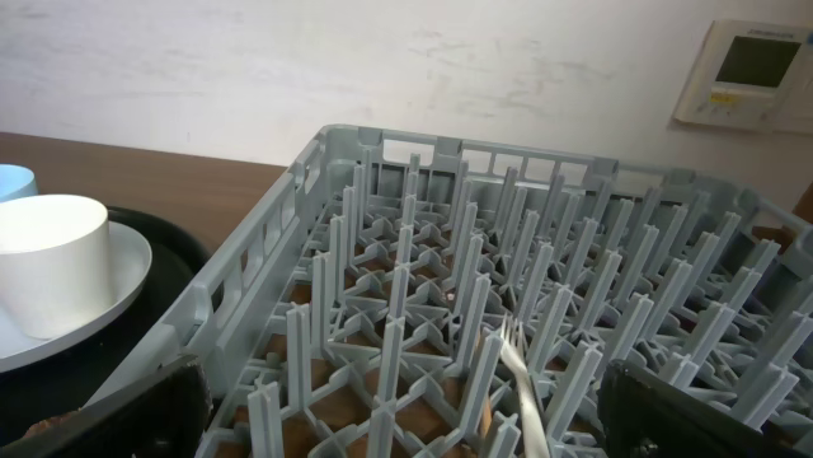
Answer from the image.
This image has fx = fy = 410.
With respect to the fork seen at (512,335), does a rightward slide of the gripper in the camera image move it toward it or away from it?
Toward it
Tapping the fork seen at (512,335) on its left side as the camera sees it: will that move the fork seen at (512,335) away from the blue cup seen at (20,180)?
Yes
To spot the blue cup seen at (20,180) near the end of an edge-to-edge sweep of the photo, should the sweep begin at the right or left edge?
Right
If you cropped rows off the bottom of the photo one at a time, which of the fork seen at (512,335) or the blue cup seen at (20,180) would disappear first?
The fork
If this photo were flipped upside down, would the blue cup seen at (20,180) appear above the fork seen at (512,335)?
No
